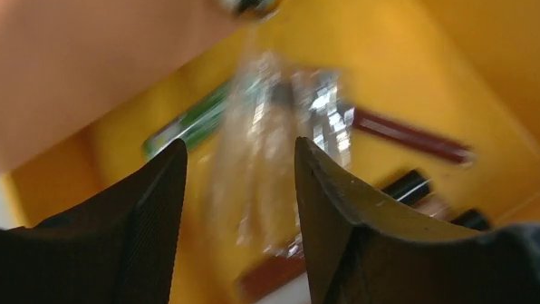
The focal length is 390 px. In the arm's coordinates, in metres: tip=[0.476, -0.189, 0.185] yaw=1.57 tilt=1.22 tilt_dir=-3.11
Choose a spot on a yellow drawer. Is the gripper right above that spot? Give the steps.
Yellow drawer: pixel (469, 45)
Going straight down, the gripper lands at: (249, 169)
Error right in the picture ≈ 0.115 m
Error up in the picture ≈ 0.060 m
Picture right, in the arm's axes = (cos(yaw), sin(yaw)) = (cos(1.57), sin(1.57)) = (0.001, 1.000)
Picture up, in the arm's axes = (-sin(yaw), cos(yaw)) = (-1.000, 0.001)
Move = error right × picture right + error up × picture up = 0.115 × (0.001, 1.000) + 0.060 × (-1.000, 0.001) = (-0.060, 0.115) m
Target = tip + move = (0.476, -0.189) + (-0.060, 0.115) = (0.416, -0.074) m
Distance to move = √((-0.060)² + 0.115²) = 0.130 m
Lined up (within 0.02 m)? 0.130 ≥ 0.02, so no
